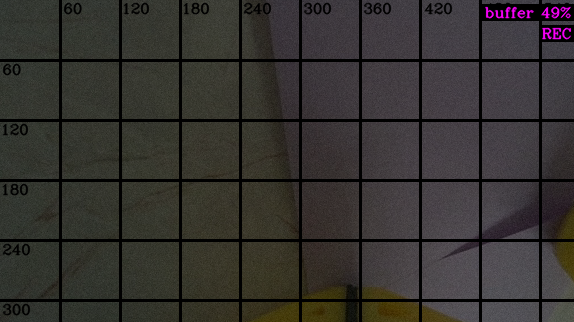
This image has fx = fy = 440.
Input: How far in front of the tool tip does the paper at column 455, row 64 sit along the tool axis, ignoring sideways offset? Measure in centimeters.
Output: 1.7 centimetres
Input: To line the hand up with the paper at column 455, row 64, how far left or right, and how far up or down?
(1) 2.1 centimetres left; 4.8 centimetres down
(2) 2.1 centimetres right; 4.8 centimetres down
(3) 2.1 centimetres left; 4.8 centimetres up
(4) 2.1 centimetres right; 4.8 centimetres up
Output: (4) 2.1 centimetres right; 4.8 centimetres up
